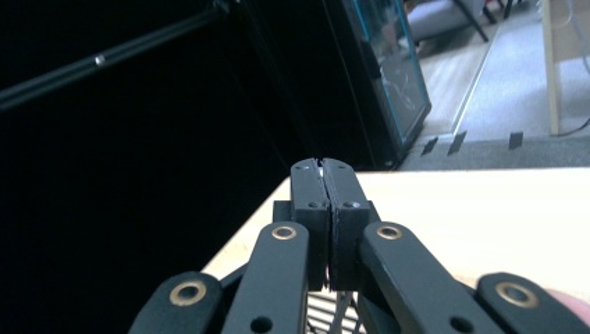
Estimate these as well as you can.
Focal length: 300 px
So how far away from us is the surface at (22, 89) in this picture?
About 800 mm.

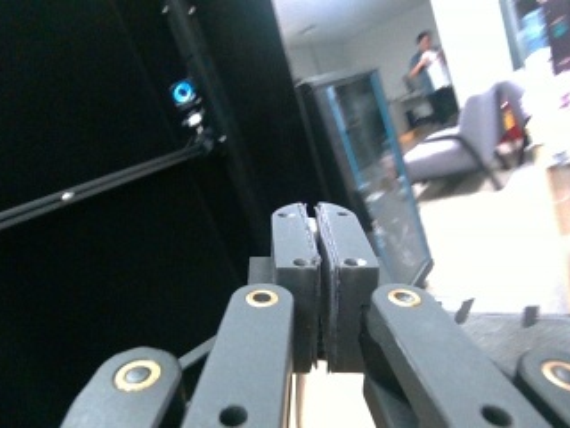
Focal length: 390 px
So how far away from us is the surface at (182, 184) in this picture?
About 1414 mm.

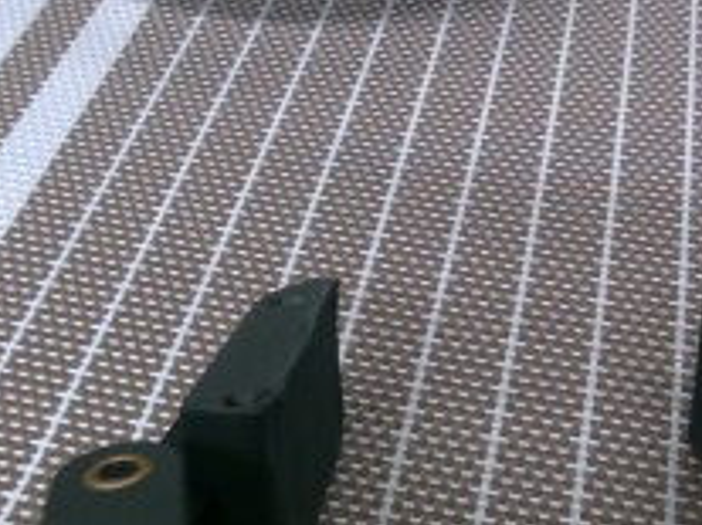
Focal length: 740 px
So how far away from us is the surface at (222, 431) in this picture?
About 68 mm.

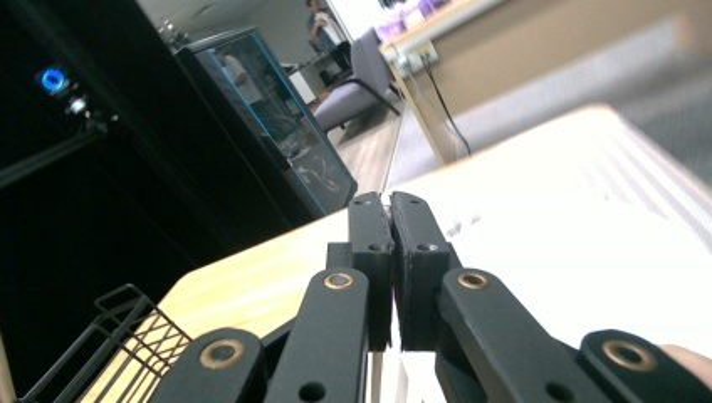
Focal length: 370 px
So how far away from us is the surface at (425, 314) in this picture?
About 81 mm.

